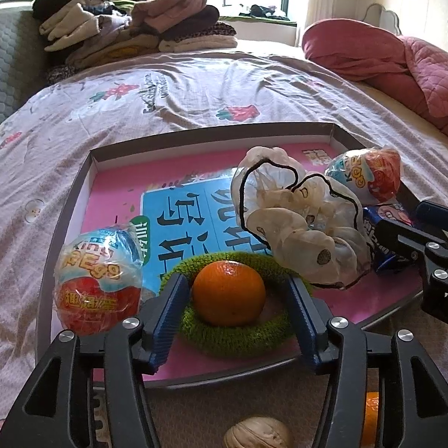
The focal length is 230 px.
is the orange at x=227, y=290 less than 0.028 meters across
[A] No
[B] Yes
Answer:
[A] No
In the image, is the orange at x=227, y=290 up or down from the tray at x=115, y=175?
[A] up
[B] down
Answer:
[B] down
would the orange at x=227, y=290 travel farther from the camera or closer to it on its way to the tray at x=115, y=175?
[A] farther
[B] closer
Answer:
[A] farther
